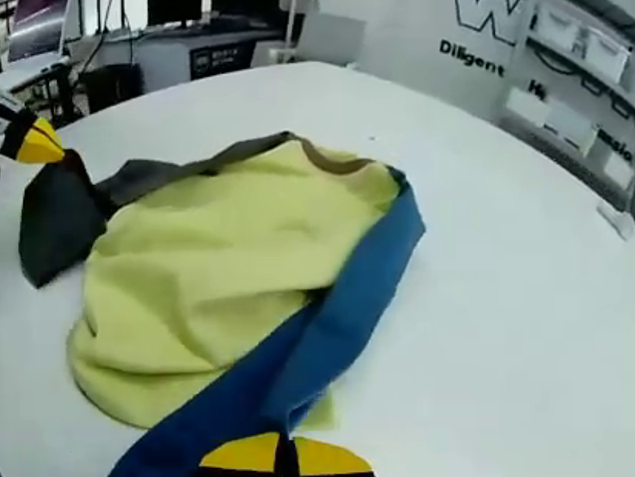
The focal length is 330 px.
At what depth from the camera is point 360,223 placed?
0.915ft

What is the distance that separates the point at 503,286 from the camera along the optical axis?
0.295m

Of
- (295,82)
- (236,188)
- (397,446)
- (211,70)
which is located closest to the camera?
(397,446)

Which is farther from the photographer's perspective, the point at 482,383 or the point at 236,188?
the point at 236,188

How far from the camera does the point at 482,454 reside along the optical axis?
16.2 cm

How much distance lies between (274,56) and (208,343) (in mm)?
2319

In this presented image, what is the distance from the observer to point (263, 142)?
369 mm

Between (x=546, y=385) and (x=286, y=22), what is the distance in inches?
109.28

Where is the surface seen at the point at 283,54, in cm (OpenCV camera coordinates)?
(-20.1, -136.2, 210.5)

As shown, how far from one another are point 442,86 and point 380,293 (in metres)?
2.623

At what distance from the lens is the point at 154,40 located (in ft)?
5.938

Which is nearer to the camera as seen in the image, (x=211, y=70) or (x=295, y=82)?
(x=295, y=82)

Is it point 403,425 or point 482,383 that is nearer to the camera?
point 403,425

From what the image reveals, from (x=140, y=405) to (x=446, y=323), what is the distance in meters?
0.231

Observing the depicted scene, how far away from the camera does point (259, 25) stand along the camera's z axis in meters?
2.092

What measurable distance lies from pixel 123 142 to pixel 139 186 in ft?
0.628

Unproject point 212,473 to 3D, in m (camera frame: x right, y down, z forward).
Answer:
(-0.026, 0.062, 0.066)

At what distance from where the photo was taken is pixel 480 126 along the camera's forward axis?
80.1 cm

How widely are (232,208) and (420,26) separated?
8.642 ft

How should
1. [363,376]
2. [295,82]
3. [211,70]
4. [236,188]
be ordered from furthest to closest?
[211,70] → [295,82] → [236,188] → [363,376]

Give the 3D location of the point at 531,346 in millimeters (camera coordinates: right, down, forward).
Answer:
(202, 89, 241)

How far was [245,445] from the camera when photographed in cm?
8.3

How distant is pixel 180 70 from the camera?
6.117ft
